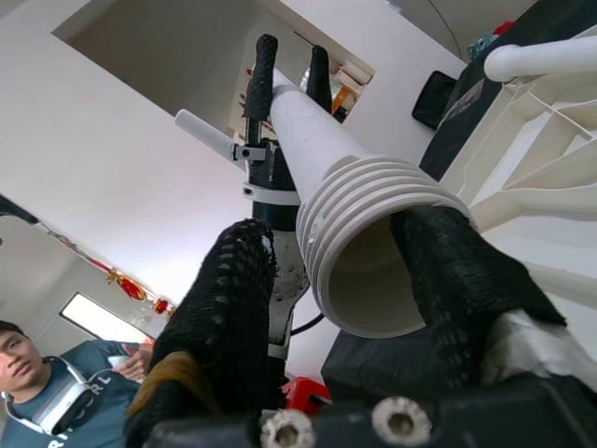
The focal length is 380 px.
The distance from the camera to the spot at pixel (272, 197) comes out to 0.273 m.
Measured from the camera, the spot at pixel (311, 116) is 0.191 m away.
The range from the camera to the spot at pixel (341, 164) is 0.115 m.
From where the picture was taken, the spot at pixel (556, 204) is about 0.331 m away.
